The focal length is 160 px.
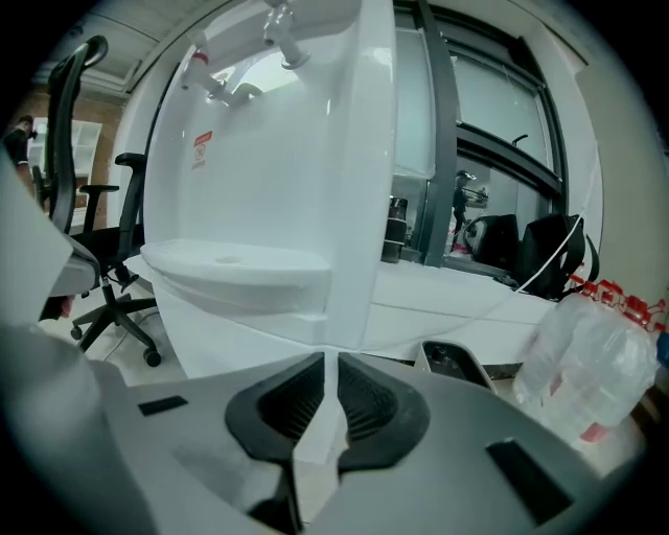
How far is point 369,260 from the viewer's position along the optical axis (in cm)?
9.8

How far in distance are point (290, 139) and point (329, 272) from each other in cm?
11.8

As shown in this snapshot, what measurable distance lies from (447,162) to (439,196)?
15.9 centimetres

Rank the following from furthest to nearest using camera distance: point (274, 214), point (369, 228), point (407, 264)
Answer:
1. point (407, 264)
2. point (274, 214)
3. point (369, 228)

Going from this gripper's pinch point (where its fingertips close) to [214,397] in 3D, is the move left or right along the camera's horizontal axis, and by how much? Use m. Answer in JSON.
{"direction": "left", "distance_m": 0.040}

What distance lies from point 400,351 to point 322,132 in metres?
0.561

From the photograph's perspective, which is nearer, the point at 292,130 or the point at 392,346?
the point at 292,130

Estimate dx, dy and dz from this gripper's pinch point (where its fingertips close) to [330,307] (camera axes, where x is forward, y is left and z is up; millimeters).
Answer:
(0, -4, 29)

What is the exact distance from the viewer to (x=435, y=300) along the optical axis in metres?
0.406

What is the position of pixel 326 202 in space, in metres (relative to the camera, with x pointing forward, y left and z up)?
(0.110, 0.006, 0.052)

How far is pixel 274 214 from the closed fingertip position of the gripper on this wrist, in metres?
0.110

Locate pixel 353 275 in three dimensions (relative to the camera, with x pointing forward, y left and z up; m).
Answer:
(0.102, -0.013, -0.002)

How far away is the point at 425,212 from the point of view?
0.633 meters

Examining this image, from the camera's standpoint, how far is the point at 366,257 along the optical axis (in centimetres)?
9.8

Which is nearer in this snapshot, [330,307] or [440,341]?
[330,307]

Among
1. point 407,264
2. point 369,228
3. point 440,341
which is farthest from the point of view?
point 407,264

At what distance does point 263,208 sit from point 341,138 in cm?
8.4

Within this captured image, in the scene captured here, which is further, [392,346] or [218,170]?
[392,346]

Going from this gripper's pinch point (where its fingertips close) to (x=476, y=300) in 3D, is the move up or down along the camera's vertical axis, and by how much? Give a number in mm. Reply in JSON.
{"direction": "down", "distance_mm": 31}

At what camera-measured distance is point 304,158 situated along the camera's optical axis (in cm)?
10.9

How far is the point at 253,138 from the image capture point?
4.39 inches

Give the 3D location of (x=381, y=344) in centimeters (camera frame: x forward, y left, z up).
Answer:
(46.7, -14.8, -22.8)

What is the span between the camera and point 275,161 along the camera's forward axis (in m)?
0.113

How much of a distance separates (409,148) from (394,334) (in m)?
0.797

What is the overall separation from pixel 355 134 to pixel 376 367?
149 millimetres

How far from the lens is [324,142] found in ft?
0.340

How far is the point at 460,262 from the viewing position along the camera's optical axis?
619 mm
